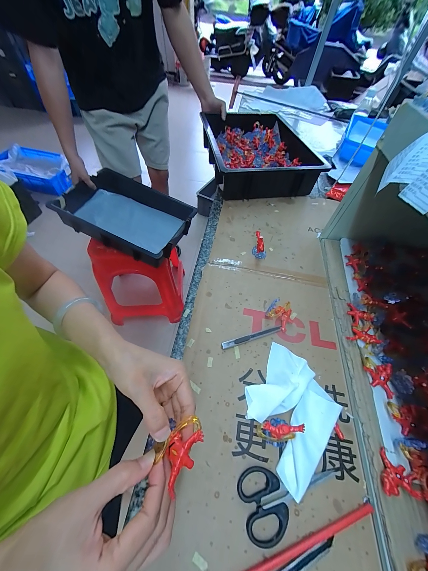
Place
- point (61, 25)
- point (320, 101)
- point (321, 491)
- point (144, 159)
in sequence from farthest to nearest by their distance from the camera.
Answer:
point (320, 101) → point (144, 159) → point (61, 25) → point (321, 491)

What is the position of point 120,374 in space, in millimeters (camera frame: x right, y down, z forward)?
(-97, 93, 213)

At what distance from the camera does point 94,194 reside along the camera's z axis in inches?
34.66

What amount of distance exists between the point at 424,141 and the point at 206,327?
15.35 inches

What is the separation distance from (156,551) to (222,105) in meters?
1.111

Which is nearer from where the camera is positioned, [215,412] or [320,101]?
[215,412]

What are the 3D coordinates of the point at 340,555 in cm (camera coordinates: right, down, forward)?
(14.5, 31.0, 23.6)

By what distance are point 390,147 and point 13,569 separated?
63.6 centimetres

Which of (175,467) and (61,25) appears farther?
(61,25)

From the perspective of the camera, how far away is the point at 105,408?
33.1 cm

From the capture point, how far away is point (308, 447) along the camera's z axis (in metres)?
0.287

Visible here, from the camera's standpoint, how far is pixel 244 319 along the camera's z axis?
394mm

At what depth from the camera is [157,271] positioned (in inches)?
33.71

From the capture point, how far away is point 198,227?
5.789 feet

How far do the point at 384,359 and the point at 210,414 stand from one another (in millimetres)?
290

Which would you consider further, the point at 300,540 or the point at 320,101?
the point at 320,101

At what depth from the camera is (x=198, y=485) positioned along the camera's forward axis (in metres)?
0.259

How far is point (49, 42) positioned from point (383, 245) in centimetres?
119.4

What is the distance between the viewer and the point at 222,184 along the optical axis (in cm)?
65.1

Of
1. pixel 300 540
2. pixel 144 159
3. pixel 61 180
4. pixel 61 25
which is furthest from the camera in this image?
pixel 61 180

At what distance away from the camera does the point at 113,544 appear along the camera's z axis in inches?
5.81

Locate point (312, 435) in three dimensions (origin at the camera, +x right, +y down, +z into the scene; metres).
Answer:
(0.141, 0.215, 0.295)

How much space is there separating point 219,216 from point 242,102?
1.160 m
